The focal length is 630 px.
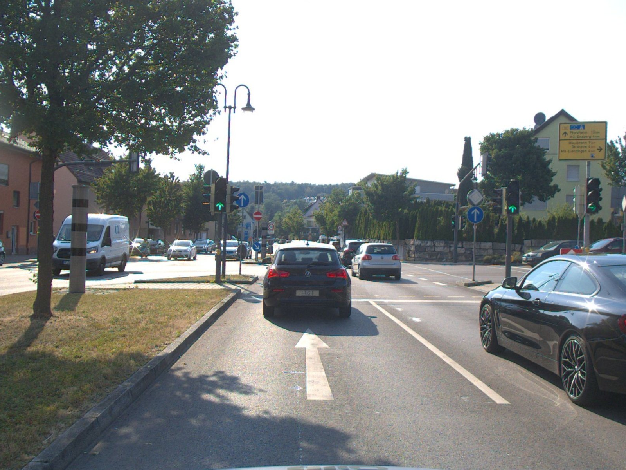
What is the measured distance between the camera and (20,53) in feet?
26.4

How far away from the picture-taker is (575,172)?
6234 cm

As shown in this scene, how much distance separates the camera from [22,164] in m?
44.1

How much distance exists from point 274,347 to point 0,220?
1513 inches

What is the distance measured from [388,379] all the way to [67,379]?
11.1 ft

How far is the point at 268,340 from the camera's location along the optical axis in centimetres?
965

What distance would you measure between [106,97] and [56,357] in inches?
158

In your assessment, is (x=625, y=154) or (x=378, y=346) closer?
(x=378, y=346)

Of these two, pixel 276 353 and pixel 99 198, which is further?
pixel 99 198

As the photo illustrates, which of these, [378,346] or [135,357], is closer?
[135,357]

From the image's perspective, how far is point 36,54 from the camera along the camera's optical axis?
7895 millimetres

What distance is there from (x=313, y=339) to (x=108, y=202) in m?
46.9

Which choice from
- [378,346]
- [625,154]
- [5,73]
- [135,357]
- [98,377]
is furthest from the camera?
[625,154]

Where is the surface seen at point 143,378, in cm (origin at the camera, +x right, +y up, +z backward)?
(-172, -139, -640)

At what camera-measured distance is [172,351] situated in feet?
26.0

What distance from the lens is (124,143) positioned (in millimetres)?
12283

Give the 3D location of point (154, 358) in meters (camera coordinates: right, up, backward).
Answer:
(-1.89, -1.40, -7.49)

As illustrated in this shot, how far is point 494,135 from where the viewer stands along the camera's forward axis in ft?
160

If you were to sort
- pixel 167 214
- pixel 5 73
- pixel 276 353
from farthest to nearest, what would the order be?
pixel 167 214 > pixel 5 73 > pixel 276 353

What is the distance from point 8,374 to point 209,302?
758cm

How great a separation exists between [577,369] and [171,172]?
67851 millimetres

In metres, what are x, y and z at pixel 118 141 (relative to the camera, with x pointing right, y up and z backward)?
(-3.66, 1.67, -11.82)

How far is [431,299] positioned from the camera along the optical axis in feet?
55.9
